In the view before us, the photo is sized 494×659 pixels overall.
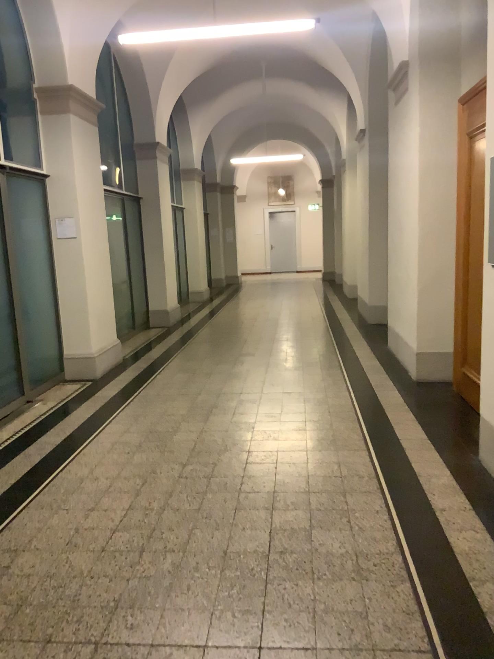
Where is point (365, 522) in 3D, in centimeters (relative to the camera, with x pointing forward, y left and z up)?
(276, -60, -101)

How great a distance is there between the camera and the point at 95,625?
6.98 feet

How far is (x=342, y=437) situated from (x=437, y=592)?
1719 millimetres

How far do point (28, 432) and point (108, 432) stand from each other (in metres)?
0.64

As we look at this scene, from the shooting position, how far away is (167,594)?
229 centimetres

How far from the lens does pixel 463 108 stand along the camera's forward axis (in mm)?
4371

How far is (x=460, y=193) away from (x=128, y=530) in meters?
3.55

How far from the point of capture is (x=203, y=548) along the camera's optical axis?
2.61 m

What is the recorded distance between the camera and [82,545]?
105 inches

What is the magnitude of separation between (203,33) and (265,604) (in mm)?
4080

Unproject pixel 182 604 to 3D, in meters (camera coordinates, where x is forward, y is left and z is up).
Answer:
(2.22, 0.25, -1.14)

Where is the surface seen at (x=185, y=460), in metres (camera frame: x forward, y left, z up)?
(3.64, 0.40, -0.92)

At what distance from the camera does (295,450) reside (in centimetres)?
372

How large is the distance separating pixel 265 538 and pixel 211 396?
93.3 inches

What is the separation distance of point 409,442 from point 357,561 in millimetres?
1440

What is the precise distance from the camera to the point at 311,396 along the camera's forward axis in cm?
485

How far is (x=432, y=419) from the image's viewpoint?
13.6 feet

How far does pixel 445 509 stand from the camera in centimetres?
283
